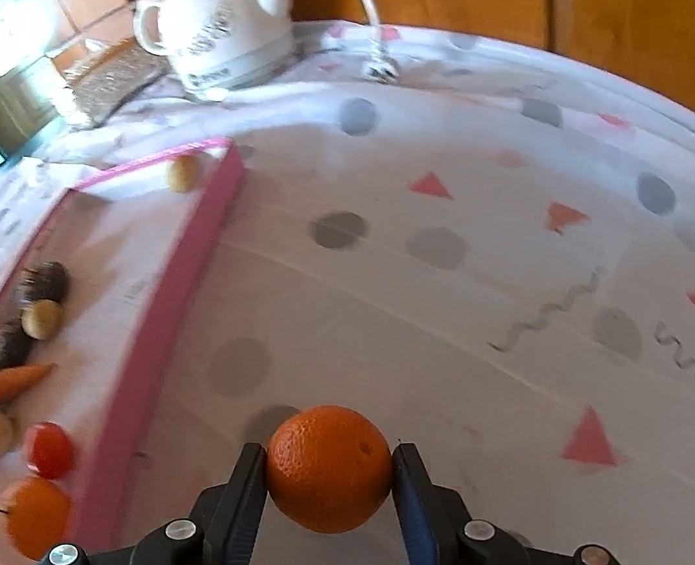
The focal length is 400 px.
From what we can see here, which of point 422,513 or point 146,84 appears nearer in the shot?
point 422,513

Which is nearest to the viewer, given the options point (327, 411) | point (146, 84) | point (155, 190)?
point (327, 411)

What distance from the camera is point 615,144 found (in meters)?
0.219

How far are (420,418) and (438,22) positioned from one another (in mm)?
409

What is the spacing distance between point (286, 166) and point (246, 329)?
135 mm

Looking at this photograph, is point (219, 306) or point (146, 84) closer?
point (219, 306)

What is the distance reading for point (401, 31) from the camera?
0.372 metres

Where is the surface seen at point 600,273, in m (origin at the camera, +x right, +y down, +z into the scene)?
(0.135, -0.010, 0.183)

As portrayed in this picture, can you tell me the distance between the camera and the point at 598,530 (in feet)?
0.355

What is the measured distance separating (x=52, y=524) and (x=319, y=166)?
0.259 metres

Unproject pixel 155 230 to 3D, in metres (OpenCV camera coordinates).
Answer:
(-0.133, -0.041, 0.257)

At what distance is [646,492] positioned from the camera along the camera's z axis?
112 millimetres

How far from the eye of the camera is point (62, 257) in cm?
27.3

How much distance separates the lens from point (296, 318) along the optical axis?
0.188 meters

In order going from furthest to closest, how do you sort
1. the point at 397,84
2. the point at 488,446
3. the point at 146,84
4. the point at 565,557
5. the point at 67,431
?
the point at 146,84 → the point at 397,84 → the point at 67,431 → the point at 488,446 → the point at 565,557

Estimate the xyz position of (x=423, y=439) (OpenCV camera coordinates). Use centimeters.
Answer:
(3.0, 6.0, 14.4)

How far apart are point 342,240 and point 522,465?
0.143m

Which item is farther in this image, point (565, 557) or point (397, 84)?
point (397, 84)

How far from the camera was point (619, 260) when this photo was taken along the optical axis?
0.612 ft

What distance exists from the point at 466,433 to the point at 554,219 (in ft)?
0.455

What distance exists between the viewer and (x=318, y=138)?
28.8 cm

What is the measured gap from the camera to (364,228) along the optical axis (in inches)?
8.67

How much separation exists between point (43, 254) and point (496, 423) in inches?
13.93
